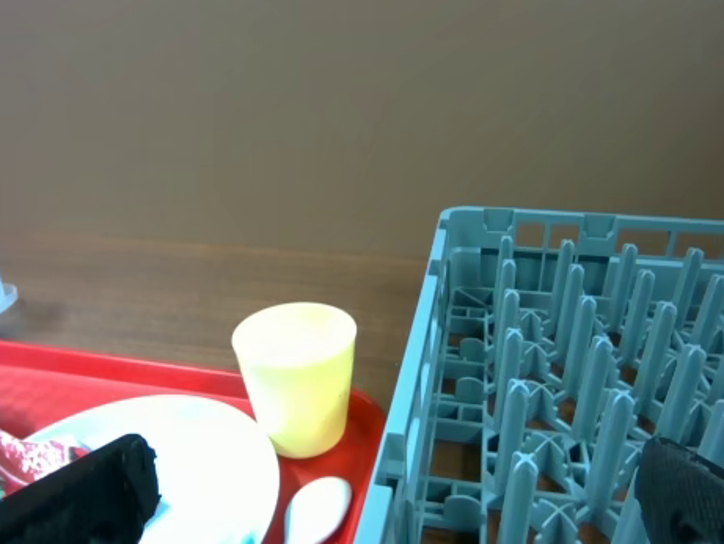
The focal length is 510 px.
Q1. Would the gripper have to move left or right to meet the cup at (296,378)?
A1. Left

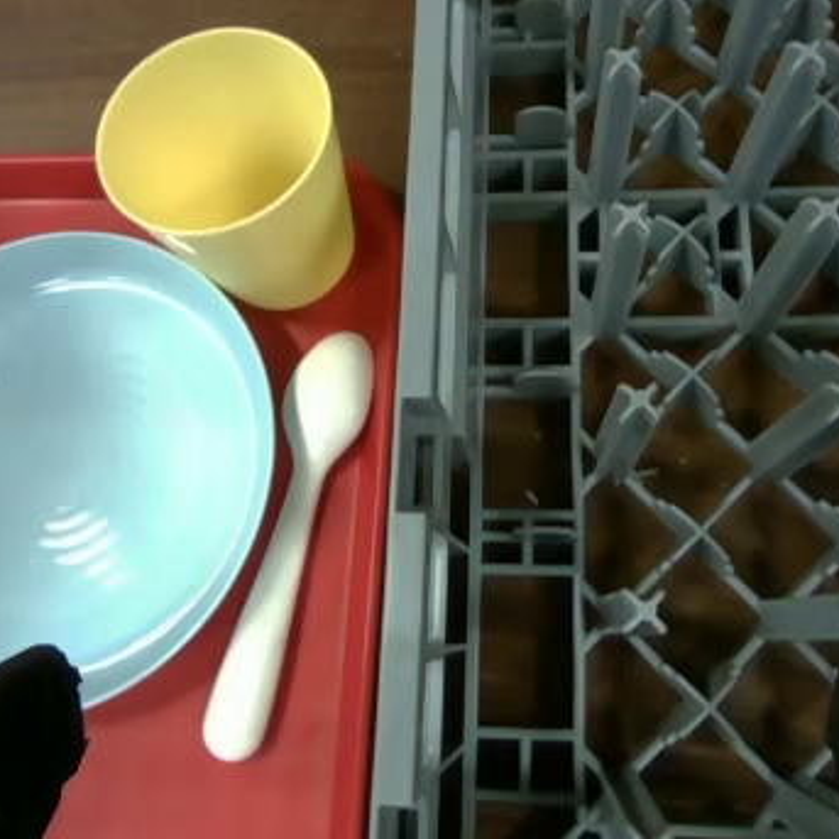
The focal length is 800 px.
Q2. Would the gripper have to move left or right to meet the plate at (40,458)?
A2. Left

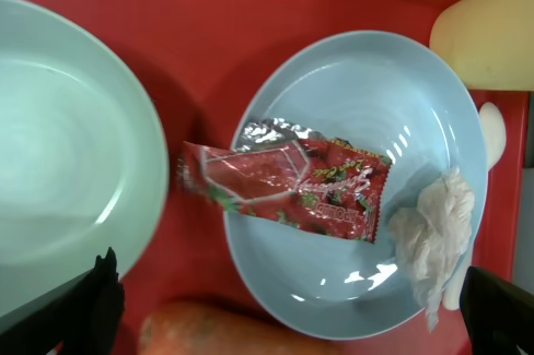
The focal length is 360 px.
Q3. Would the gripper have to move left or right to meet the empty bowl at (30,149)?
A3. Left

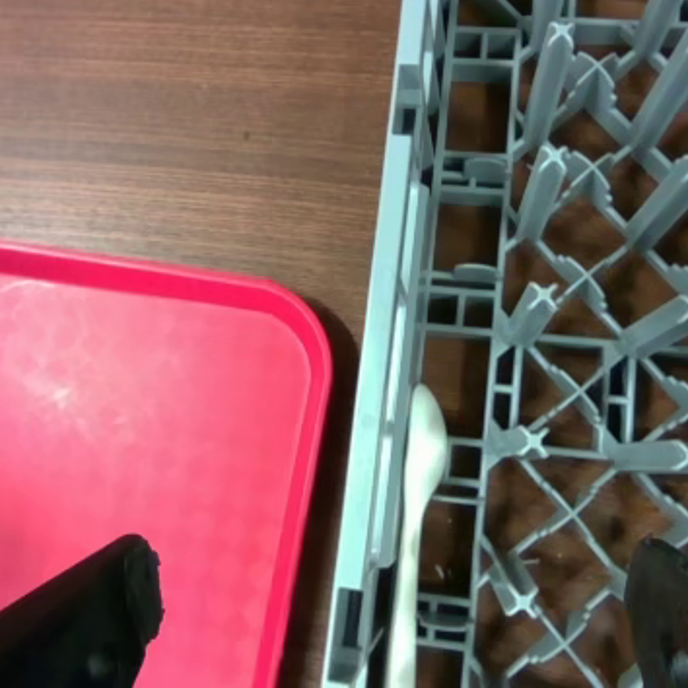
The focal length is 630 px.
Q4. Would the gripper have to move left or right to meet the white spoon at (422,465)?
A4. Right

